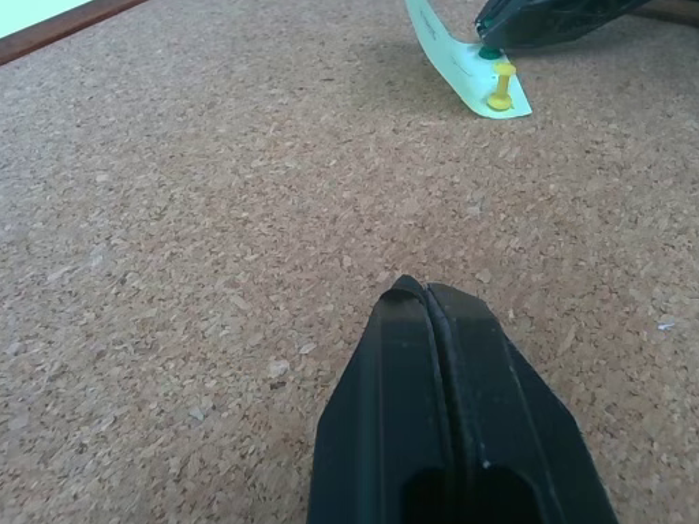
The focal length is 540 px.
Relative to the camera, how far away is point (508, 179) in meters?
0.138

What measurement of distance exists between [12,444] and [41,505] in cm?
1.5

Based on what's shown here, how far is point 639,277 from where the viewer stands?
0.368 ft

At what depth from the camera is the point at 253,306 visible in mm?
116

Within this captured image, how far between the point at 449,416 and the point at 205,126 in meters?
0.131

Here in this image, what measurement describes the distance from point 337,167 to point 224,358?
0.208ft

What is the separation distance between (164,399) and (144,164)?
0.079 m

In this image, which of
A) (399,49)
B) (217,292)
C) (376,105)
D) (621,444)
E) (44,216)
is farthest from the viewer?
(399,49)

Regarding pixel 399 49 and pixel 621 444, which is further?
pixel 399 49

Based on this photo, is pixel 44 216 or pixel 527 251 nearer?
pixel 527 251

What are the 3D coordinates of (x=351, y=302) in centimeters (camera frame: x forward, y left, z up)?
(11.5, -0.1, -0.9)

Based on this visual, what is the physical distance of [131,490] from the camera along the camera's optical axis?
92mm

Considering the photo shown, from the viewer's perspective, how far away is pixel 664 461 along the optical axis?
86 mm

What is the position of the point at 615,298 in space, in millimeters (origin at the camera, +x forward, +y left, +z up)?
(109, -56, -8)

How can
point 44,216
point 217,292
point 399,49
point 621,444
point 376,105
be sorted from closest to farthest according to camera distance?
point 621,444 → point 217,292 → point 44,216 → point 376,105 → point 399,49

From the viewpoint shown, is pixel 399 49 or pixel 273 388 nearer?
pixel 273 388

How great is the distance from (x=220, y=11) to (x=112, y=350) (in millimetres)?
172

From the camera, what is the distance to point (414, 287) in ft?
0.367

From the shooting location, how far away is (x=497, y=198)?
0.134 meters

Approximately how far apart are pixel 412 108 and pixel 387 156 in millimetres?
26

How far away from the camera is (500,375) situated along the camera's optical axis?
7.1cm

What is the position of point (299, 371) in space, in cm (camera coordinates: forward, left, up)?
(10.4, 0.9, -2.1)

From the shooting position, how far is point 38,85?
19.5 centimetres
